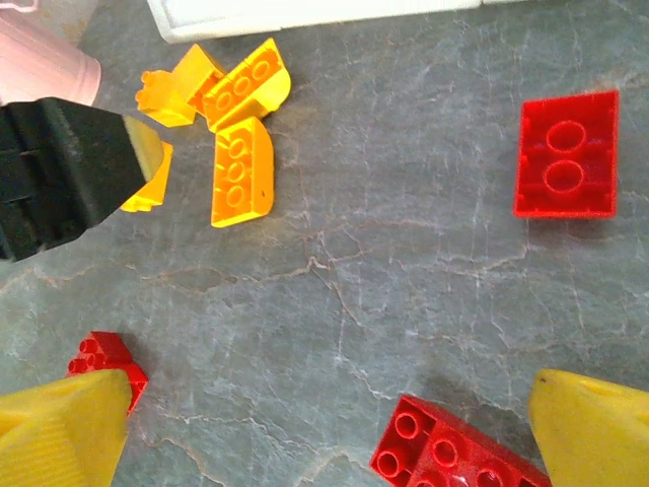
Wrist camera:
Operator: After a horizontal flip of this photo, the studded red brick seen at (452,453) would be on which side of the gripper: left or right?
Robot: left
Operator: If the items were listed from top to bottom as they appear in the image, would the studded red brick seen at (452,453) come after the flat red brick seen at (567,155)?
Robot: yes
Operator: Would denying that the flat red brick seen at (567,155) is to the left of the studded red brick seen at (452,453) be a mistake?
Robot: no
